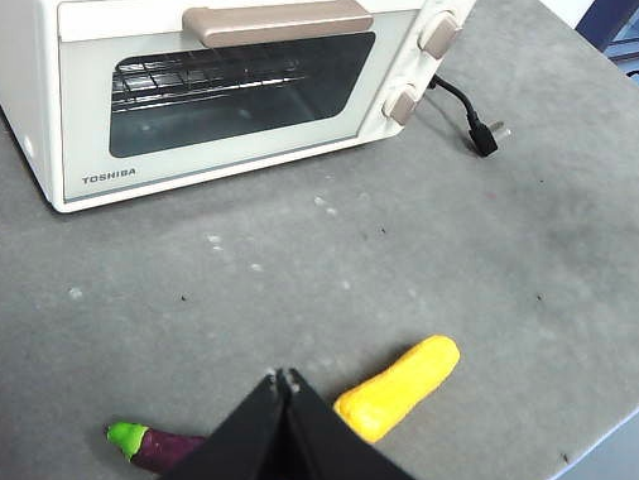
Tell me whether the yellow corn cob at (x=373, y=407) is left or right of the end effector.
Right.
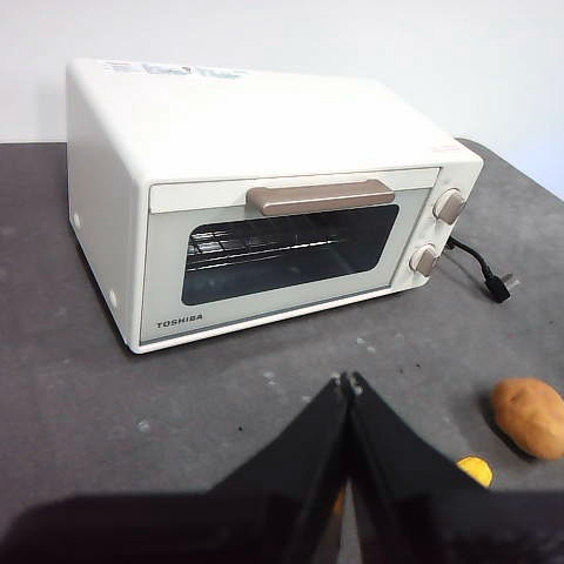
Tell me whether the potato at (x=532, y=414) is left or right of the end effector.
Right.
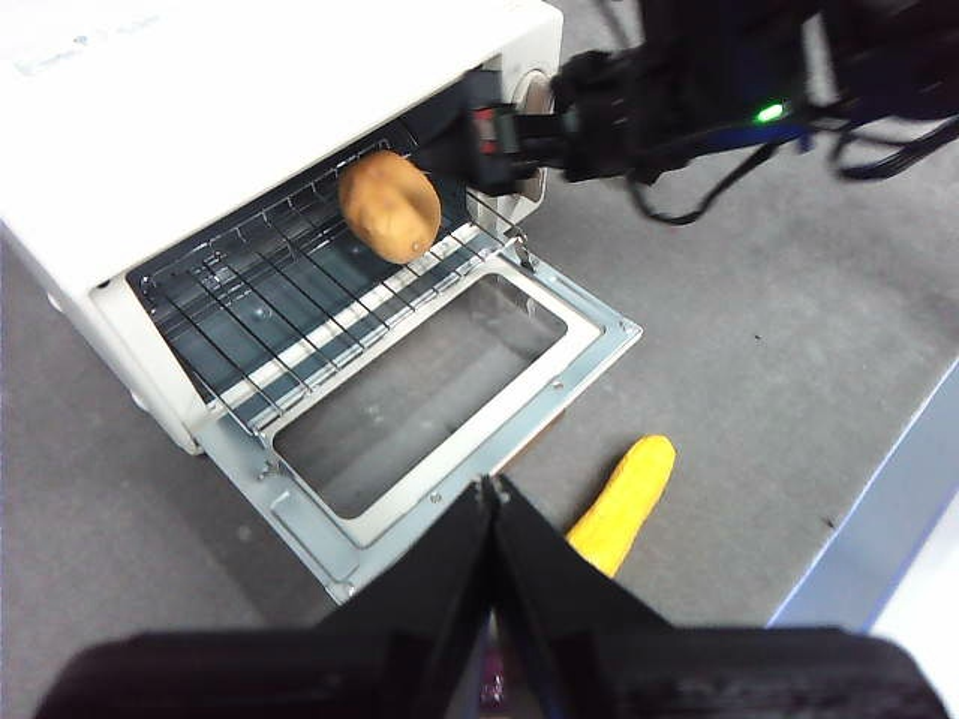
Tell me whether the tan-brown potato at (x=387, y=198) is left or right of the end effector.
Left.
